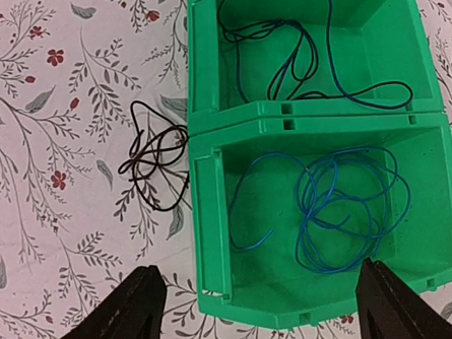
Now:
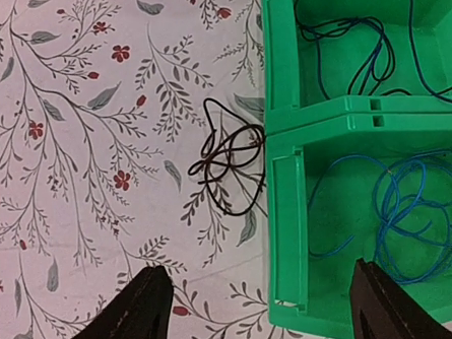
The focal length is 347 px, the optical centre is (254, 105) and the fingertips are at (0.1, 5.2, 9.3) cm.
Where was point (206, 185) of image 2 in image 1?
[135, 183]
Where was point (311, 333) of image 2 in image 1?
[239, 321]
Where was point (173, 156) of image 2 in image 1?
[104, 156]
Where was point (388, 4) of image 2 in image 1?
[311, 7]
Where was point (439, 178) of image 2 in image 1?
[361, 173]
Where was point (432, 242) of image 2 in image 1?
[355, 233]
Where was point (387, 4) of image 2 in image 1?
[310, 7]
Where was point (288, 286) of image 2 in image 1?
[213, 277]
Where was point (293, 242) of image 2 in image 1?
[215, 236]
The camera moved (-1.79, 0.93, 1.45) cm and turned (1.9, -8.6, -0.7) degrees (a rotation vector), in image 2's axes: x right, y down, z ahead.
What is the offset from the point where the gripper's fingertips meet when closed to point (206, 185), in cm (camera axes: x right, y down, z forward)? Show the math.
Match in image 1: (135, 183)
Lens distortion: too large to triangulate
Estimated depth ~ 23.8 cm
Right of the camera ~ -3.4 cm
Down from the camera ~ 5.7 cm
Offset = (right, down, depth) - fingertips = (-3.4, 5.7, 23.8) - (0.1, 5.2, 9.3) = (-3.5, 0.5, 14.5) cm
Between the fingers? no
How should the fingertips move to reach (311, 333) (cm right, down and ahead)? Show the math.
Match in image 1: (239, 321)
Lens distortion: too large to triangulate
Estimated depth ~ 16.2 cm
Right of the camera ~ 3.2 cm
Down from the camera ~ 12.7 cm
Offset = (right, down, depth) - fingertips = (3.2, 12.7, 16.2) - (0.1, 5.2, 9.3) = (3.1, 7.5, 6.9) cm
Between the fingers? no
